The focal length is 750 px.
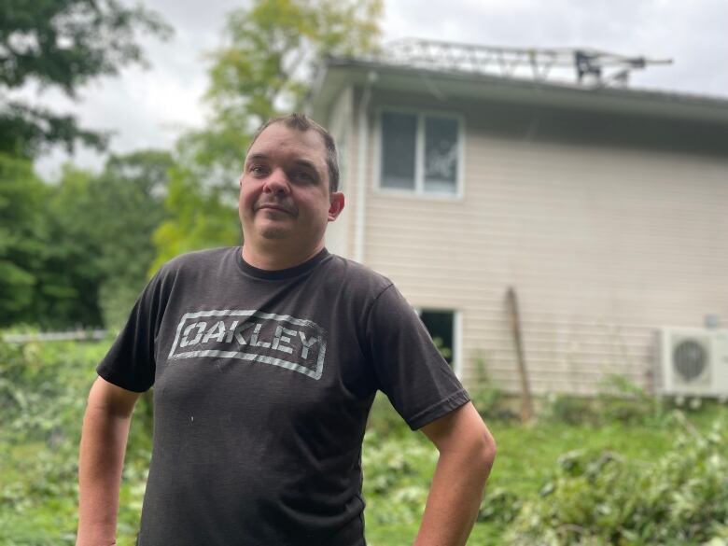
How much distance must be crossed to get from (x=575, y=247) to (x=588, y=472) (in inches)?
269

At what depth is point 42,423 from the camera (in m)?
6.40

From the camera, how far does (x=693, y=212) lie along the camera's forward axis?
11477 mm

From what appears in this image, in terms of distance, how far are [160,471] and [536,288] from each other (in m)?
9.50

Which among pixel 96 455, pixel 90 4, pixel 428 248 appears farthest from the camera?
pixel 90 4

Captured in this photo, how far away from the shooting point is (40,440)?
6727 millimetres

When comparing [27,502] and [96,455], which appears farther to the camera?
[27,502]

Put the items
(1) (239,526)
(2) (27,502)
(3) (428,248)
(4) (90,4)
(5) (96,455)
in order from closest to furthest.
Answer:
(1) (239,526) < (5) (96,455) < (2) (27,502) < (3) (428,248) < (4) (90,4)

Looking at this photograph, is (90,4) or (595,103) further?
(90,4)

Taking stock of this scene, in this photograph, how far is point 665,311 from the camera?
1106cm

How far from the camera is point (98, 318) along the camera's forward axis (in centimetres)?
3366

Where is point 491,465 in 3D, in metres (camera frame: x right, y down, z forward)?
(0.27, 0.40, 1.57)

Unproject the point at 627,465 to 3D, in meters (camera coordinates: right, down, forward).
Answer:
(1.64, 1.19, 4.64)

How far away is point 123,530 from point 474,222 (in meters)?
7.46

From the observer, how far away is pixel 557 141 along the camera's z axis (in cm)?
1116

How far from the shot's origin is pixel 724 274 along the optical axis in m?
11.4

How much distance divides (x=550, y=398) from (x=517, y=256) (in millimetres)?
2093

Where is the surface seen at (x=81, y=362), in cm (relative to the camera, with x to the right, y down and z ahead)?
(-276, 87, 729)

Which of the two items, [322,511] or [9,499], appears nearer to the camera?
[322,511]

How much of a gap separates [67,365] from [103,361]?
5.91m

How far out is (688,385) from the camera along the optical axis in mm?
10219

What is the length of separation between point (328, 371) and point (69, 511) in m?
3.80

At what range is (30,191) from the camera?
91.8ft
